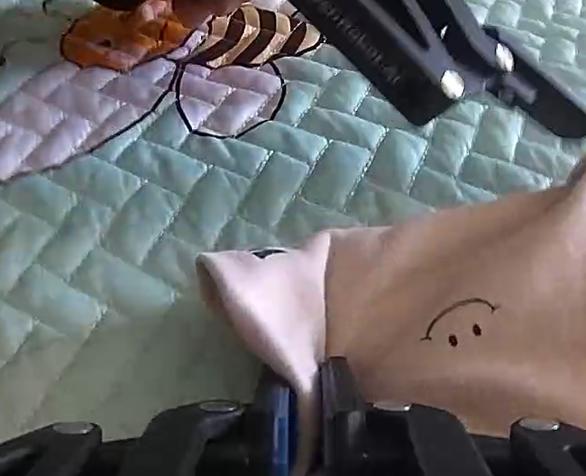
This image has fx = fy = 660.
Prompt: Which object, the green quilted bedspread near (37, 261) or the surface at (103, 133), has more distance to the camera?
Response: surface at (103, 133)

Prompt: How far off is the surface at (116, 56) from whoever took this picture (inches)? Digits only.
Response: 10.8

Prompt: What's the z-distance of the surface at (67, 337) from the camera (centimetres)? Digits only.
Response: 19.0

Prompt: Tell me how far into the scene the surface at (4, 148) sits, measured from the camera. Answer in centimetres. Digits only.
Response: 24.7

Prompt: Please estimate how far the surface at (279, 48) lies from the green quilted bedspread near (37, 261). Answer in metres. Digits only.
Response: 0.138

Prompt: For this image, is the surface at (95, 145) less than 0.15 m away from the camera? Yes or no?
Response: no

